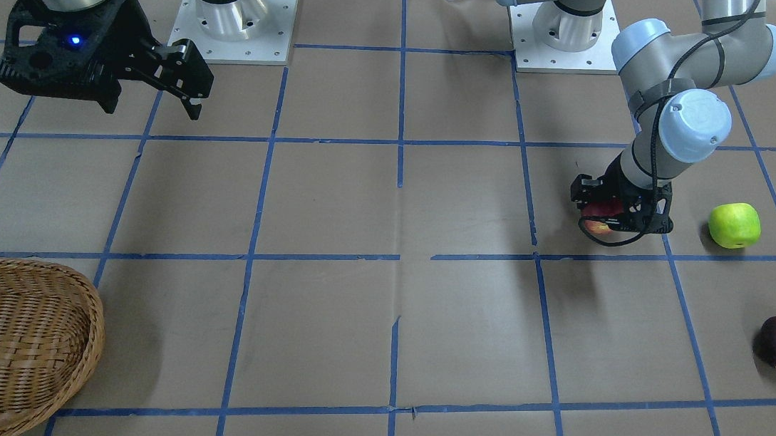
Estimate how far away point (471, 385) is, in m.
0.755
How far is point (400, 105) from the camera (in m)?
1.013
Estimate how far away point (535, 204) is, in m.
0.912
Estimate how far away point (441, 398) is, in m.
0.744
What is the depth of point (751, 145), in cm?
100.1
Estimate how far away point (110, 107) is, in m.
0.549
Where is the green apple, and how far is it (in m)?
(730, 225), 0.841 m
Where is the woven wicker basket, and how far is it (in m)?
(43, 324), 0.753 m
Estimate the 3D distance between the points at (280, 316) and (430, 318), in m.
0.241
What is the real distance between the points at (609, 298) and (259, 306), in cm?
57.6
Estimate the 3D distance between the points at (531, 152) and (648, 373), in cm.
43.6
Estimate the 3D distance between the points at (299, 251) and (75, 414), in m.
0.381
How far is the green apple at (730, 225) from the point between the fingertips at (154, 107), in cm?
87.6
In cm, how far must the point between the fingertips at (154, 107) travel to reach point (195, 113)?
5.1
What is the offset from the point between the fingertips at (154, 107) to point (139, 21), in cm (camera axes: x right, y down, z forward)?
5.1, -6.0, -11.3
